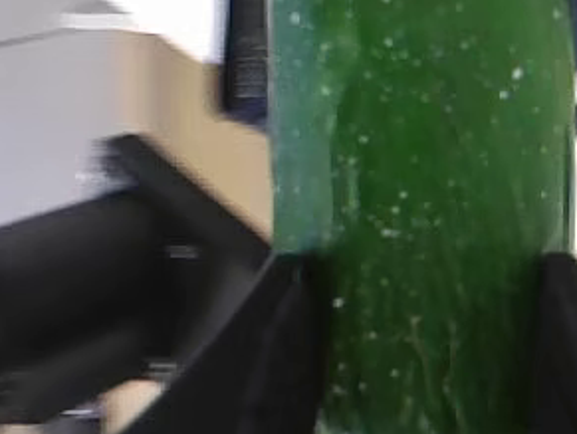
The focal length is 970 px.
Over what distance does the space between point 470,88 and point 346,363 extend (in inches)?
1.39

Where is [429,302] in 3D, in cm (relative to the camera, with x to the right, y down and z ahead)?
(1.6, 1.0, 11.1)

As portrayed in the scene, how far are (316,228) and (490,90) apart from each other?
2.7cm

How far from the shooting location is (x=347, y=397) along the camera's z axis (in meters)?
0.116

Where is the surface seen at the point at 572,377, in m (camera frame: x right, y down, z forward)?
(0.026, 0.015, 0.089)

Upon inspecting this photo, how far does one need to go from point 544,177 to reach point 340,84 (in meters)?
0.027

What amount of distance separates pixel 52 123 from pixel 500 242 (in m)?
1.414

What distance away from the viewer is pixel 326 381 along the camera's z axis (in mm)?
116

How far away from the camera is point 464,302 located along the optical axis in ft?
0.364

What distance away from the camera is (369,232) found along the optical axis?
113 mm

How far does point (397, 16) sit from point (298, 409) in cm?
4.5

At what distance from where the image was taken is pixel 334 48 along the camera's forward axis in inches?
4.43

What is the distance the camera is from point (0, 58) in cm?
141.6

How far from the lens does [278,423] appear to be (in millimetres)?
92

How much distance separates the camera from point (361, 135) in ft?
0.368

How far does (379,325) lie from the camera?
11.3 cm

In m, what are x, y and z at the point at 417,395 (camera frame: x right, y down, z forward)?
(0.015, 0.020, 0.112)
